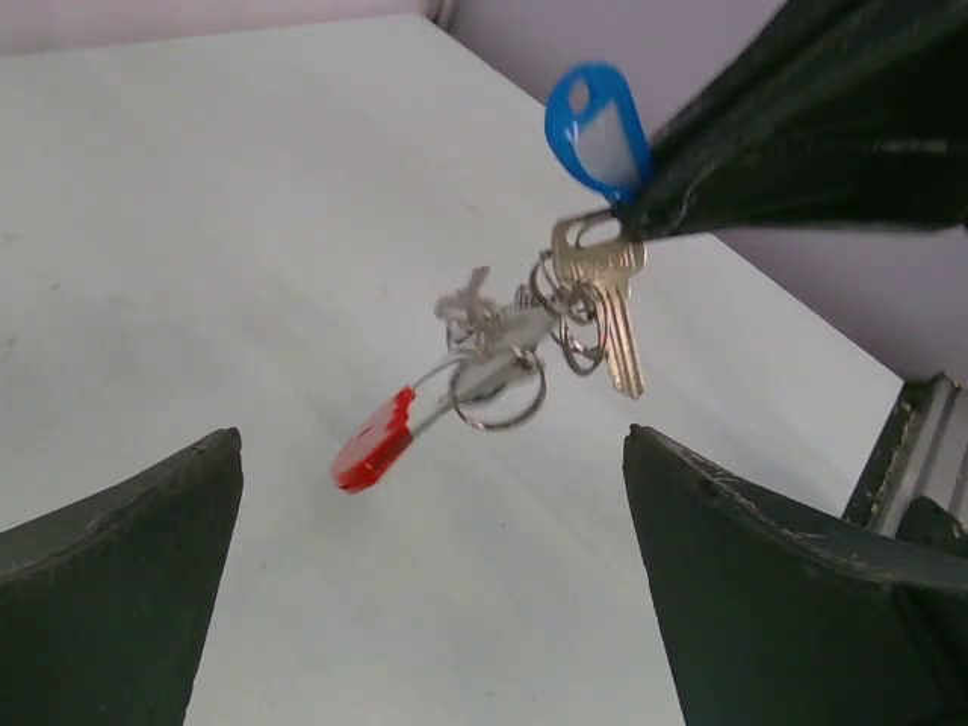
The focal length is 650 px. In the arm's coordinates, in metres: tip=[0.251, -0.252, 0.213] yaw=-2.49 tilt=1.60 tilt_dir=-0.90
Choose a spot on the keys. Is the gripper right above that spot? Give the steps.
Keys: pixel (604, 294)
Going straight down, the gripper lands at: (299, 696)
Offset right in the picture ~ 0.040 m
Offset up in the picture ~ 0.042 m
Picture right, in the arm's axes = (cos(yaw), sin(yaw)) = (cos(-2.49), sin(-2.49)) = (-0.795, -0.606)
Picture up, in the arm's axes = (-sin(yaw), cos(yaw)) = (0.606, -0.795)
Move = offset right * picture right + offset up * picture up = 0.040 * (-0.795, -0.606) + 0.042 * (0.606, -0.795) = (-0.006, -0.058) m
New position = tip + move = (0.251, -0.252) + (-0.006, -0.058) = (0.245, -0.310) m
Length of the move = sqrt((-0.006)**2 + (-0.058)**2) = 0.058 m
Lined up (within 0.02 m)? 0.058 >= 0.02, so no
